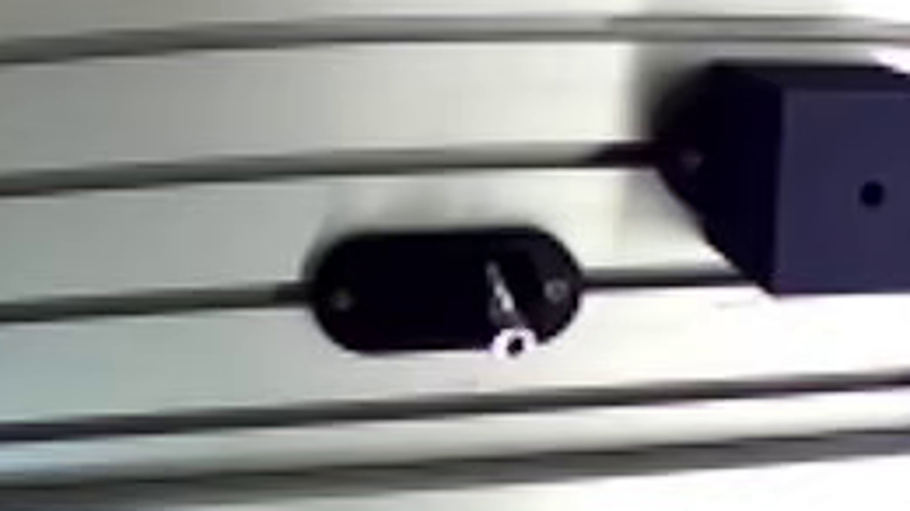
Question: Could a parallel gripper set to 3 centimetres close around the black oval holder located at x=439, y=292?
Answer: no

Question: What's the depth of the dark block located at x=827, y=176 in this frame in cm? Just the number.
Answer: 44

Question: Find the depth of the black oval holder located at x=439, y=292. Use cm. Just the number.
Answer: 50

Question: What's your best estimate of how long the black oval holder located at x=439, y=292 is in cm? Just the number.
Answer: 11

